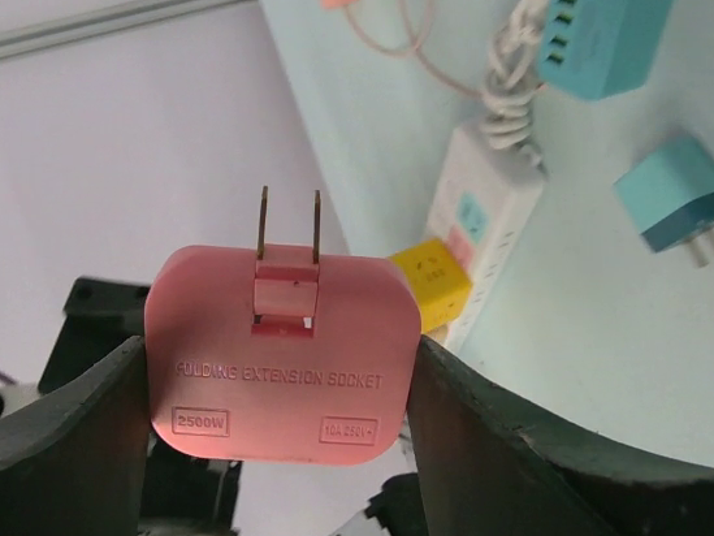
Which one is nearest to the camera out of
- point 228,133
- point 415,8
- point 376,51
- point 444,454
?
point 444,454

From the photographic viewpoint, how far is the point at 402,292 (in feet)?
0.424

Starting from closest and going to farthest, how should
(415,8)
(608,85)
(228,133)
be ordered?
(608,85)
(415,8)
(228,133)

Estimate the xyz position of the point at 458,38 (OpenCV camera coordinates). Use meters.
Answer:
(0.077, -0.179, 0.453)

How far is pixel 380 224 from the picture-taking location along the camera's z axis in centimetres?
71.4

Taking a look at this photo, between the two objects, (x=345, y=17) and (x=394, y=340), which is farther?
(x=345, y=17)

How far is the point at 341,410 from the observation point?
5.26 inches

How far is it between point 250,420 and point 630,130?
0.981 feet

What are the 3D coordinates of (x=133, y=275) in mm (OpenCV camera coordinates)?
(-343, 11, 822)

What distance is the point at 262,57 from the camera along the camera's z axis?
923 millimetres

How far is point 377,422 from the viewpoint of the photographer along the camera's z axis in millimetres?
136

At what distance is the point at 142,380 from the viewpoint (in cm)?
11.6

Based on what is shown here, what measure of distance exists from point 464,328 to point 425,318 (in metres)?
0.088

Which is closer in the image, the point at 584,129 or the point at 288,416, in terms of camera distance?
the point at 288,416

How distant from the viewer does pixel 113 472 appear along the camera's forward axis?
9.4cm

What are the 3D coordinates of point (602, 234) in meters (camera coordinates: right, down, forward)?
(0.158, -0.021, 0.387)

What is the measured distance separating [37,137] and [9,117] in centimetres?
4.9

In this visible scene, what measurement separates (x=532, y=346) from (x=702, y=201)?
0.760 feet

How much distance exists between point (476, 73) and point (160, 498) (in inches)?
14.76

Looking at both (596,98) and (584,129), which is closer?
(596,98)

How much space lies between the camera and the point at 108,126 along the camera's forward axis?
0.833 metres

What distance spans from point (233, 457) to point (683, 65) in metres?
0.293

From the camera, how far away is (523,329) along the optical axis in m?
0.505
